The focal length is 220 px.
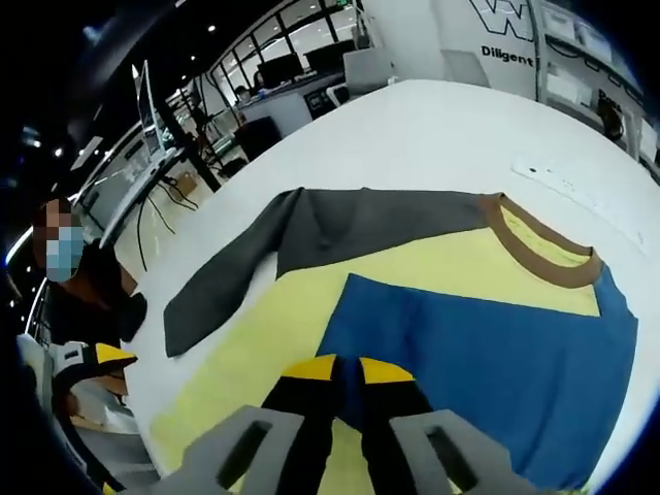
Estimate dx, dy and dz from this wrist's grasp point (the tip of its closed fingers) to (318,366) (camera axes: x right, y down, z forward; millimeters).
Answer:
(-23, -3, -31)

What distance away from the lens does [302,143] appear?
37.8 cm

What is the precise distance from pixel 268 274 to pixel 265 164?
0.270 meters

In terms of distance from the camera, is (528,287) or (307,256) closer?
(528,287)

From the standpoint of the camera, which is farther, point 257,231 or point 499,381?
point 257,231

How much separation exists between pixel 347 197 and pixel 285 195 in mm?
78

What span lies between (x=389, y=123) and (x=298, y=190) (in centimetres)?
26.2

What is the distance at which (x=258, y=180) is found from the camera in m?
0.330

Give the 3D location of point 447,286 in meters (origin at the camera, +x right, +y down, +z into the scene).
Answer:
(0.073, 0.020, 0.140)

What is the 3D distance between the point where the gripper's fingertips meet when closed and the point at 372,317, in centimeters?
2.2

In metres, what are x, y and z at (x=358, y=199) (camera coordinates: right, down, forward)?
(0.016, -0.061, 0.219)

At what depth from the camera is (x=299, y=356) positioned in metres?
0.140

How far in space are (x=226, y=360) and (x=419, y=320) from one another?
15.8 cm

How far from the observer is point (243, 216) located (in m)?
0.276

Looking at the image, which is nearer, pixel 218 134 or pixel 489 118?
pixel 489 118

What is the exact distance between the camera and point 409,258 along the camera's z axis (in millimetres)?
162

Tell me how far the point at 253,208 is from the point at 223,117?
4.687m

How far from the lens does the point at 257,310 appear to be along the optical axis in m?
0.172

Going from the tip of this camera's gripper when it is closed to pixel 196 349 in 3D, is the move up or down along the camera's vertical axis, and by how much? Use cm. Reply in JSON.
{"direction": "down", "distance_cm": 3.5}

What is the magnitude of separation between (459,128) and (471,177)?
0.160 metres

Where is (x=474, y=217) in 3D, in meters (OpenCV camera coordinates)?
(0.117, -0.037, 0.165)

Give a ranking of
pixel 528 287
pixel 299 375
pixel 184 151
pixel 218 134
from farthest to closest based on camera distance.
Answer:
pixel 218 134, pixel 184 151, pixel 528 287, pixel 299 375

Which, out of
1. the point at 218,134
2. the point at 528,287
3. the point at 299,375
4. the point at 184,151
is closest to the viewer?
the point at 299,375

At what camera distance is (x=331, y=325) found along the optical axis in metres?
0.143

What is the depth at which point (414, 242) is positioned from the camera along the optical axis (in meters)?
0.169

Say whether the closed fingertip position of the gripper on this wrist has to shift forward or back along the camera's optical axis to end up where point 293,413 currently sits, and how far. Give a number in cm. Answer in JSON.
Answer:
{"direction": "back", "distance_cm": 6.7}

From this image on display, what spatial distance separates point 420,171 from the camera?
22.9 cm
